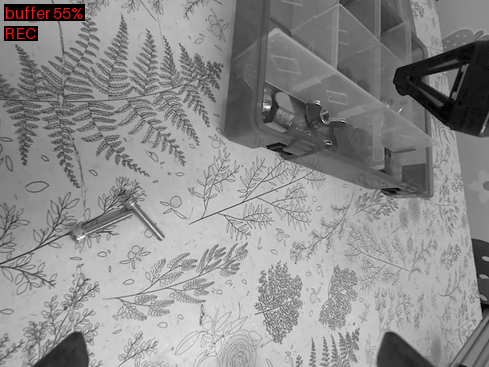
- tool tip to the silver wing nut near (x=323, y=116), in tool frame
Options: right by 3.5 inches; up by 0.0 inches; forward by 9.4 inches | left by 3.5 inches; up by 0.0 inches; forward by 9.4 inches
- right by 3.5 inches; up by 0.0 inches; forward by 9.4 inches
